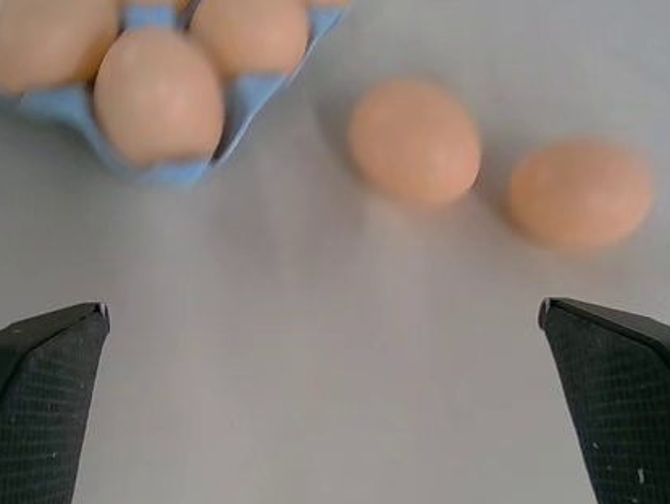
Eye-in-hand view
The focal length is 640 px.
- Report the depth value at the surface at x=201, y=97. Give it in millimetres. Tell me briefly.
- Along the camera's viewing axis, the surface at x=201, y=97 is 179 millimetres out.
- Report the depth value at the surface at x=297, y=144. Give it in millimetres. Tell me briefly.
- Along the camera's viewing axis, the surface at x=297, y=144 is 215 millimetres out.
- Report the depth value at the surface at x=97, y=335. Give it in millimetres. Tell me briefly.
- Along the camera's viewing axis, the surface at x=97, y=335 is 97 millimetres out.
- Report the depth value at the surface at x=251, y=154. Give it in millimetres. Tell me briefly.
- Along the camera's viewing axis, the surface at x=251, y=154 is 211 millimetres out.
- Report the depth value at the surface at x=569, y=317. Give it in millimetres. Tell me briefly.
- Along the camera's viewing axis, the surface at x=569, y=317 is 98 millimetres out.
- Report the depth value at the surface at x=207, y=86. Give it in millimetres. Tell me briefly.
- Along the camera's viewing axis, the surface at x=207, y=86 is 182 millimetres out.
